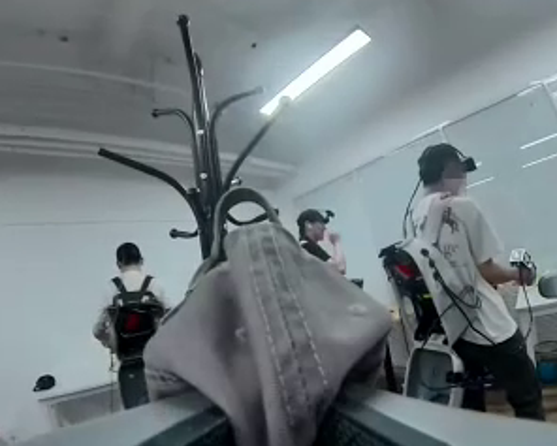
What depth would a depth sensor at the camera report for the spot at pixel [384, 209] (meters)?
3.20
How far is the spot at pixel [384, 209] to the spot at pixel [61, 347] (meters)?
3.62
Estimate the camera's range to the spot at pixel [76, 157]. In meters, please.
2.46
